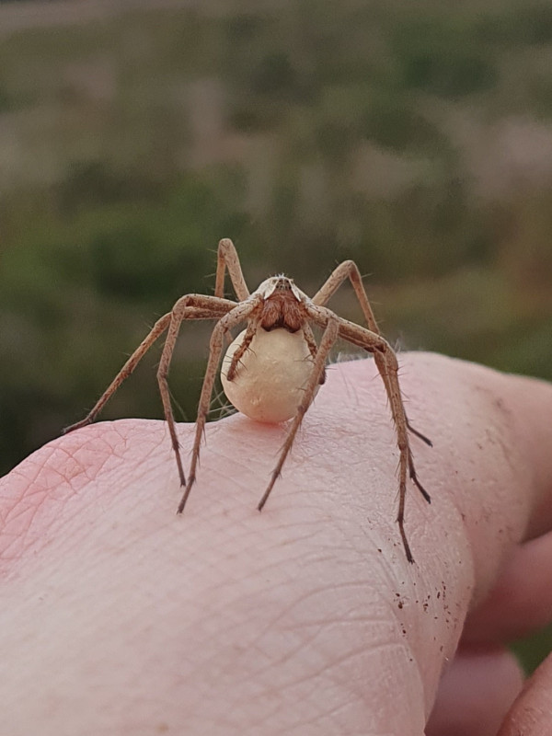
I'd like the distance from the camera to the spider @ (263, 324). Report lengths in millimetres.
about 99 mm
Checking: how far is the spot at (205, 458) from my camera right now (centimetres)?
about 9 cm
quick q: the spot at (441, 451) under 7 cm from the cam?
no
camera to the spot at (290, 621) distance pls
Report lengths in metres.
about 0.08 m
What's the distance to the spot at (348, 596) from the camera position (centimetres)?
about 8 cm
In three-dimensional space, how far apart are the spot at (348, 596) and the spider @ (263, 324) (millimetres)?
about 28 mm
